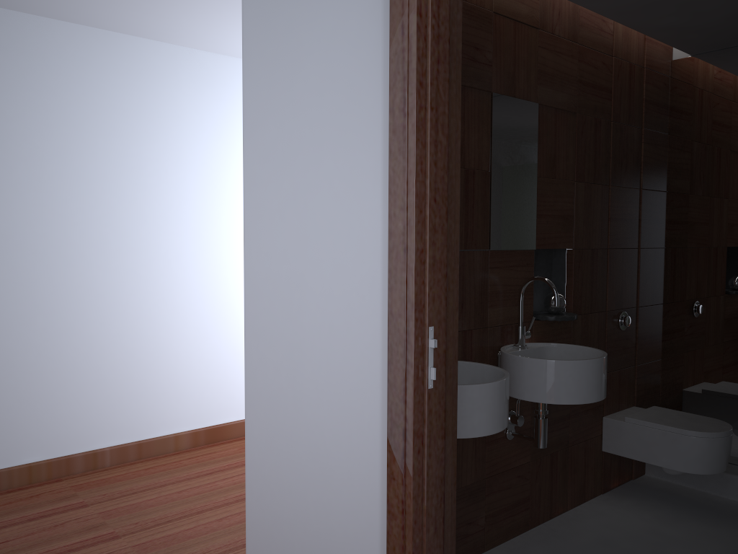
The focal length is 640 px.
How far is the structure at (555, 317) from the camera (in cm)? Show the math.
Edges: (534, 317), (576, 317)
Actual span ~ 19.6 cm
Span in the image = 576 - 534 = 42 px
Distance = focal length * actual span / span in the image = 640 * 19.6 / 42 = 298.7 cm
